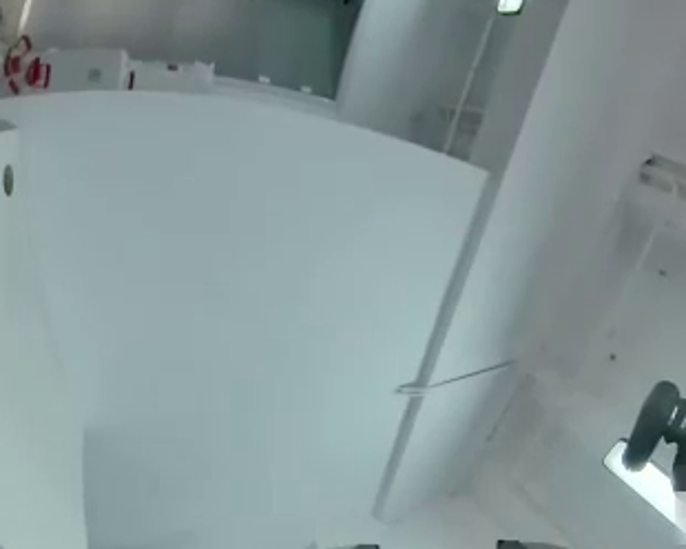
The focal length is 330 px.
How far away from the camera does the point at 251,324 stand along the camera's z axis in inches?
45.13

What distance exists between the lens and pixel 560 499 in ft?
5.824

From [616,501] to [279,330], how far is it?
247.4 centimetres

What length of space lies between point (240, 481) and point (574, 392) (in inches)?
87.86

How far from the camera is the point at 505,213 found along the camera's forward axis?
4.572 ft

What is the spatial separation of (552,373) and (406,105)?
8.780ft

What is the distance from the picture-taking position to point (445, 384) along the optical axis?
1.725m

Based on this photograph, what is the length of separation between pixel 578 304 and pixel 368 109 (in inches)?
93.63

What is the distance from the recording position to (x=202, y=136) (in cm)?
88.7

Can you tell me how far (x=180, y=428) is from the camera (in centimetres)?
114.6

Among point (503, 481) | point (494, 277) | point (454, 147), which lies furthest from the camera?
point (454, 147)

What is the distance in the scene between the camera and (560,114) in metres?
1.283

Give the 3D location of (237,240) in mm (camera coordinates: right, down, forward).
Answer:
(-304, -104, 1032)

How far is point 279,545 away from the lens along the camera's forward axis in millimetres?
1716

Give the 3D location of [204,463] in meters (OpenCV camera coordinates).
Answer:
(-0.611, 0.726, 1.249)

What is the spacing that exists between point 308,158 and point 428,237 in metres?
0.566

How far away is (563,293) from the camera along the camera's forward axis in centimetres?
193.7

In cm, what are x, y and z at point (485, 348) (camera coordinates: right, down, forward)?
(81.6, 40.8, 178.5)

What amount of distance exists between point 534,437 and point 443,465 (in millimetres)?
769

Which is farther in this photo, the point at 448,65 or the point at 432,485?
the point at 448,65

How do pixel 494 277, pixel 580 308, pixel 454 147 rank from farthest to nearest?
pixel 454 147
pixel 580 308
pixel 494 277

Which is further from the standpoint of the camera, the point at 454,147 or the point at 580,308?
the point at 454,147

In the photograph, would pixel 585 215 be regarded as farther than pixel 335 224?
Yes
